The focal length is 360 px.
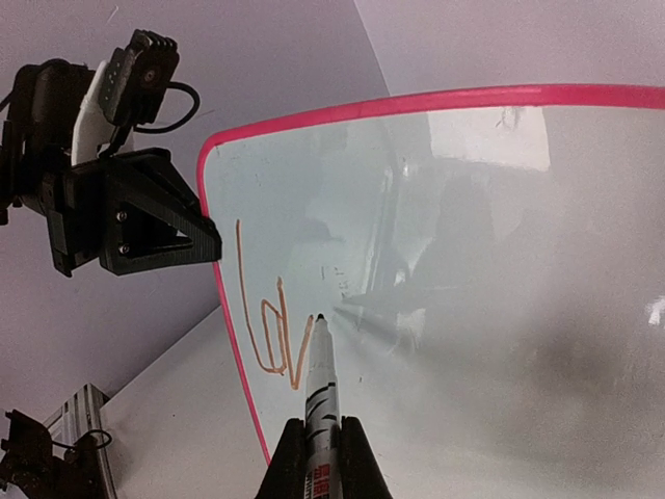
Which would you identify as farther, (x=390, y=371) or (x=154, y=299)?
(x=154, y=299)

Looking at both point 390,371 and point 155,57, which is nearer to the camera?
point 390,371

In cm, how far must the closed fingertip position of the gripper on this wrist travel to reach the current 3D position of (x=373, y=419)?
7.1

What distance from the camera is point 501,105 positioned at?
3.24 inches

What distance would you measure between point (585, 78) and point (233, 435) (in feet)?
1.96

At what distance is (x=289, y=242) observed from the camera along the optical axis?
15.1 cm

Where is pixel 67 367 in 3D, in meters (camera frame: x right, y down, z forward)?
(-0.416, 0.188, 0.451)

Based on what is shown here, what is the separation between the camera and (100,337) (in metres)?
0.47

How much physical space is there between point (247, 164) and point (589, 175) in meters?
0.13

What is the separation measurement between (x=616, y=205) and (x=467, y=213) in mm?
44

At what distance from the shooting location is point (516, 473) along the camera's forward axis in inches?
4.50

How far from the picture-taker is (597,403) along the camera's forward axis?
0.09 meters

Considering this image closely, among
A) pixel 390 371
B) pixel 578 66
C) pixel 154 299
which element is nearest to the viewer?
pixel 390 371

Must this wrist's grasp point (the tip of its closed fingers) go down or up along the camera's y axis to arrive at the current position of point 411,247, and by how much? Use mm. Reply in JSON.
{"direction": "up", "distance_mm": 52}

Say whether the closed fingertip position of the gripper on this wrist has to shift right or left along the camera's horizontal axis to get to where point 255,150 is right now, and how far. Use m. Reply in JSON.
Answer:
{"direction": "left", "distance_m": 0.032}

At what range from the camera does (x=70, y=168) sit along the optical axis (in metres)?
0.17

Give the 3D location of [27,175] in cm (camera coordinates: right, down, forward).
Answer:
(-22.8, -5.8, 20.4)

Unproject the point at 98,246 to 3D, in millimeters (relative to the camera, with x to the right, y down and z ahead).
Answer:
(-143, -2, 195)

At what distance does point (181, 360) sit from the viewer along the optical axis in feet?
1.61

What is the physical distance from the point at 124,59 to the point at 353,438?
0.650 ft

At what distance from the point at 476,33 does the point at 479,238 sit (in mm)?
456

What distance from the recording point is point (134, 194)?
0.578ft

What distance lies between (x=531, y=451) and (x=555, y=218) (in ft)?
0.30

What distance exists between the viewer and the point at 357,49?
0.56m

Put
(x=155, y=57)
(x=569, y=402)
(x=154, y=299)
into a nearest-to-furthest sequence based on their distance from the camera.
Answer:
(x=569, y=402)
(x=155, y=57)
(x=154, y=299)

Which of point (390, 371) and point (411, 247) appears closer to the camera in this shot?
point (411, 247)

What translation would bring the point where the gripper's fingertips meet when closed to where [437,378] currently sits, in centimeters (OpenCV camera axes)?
(4.0, -0.2, 3.2)
